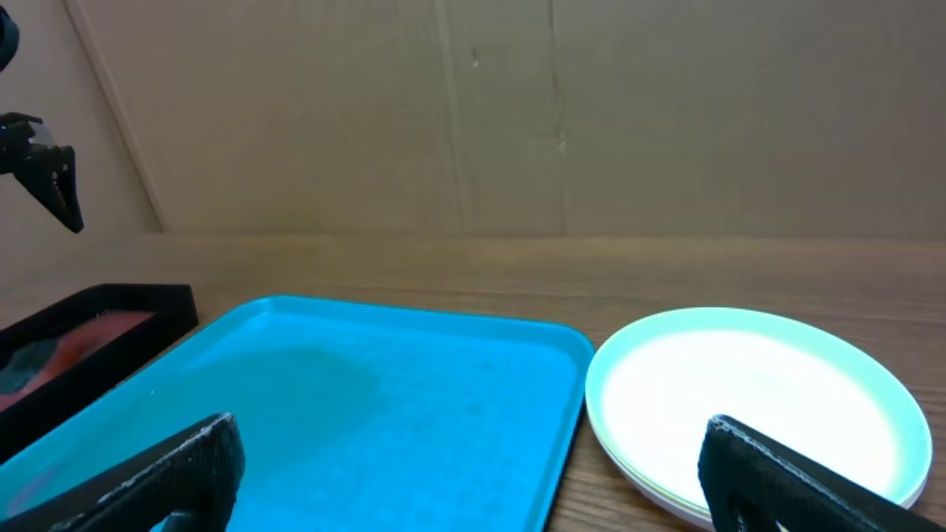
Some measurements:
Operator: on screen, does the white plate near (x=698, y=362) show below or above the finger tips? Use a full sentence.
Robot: The white plate near (x=698, y=362) appears above the finger tips in the image.
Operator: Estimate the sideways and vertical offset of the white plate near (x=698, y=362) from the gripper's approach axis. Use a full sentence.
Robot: To line the gripper up with the white plate near (x=698, y=362) in its own frame, it should move 17.1 centimeters to the right and 14.5 centimeters down.
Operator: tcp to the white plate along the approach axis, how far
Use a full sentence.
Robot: The gripper's remaining advance to be level with the white plate is 22.5 centimeters.
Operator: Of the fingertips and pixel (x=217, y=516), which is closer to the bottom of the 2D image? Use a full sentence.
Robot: Pixel (x=217, y=516) is nearer the bottom of the 2D image than the fingertips.
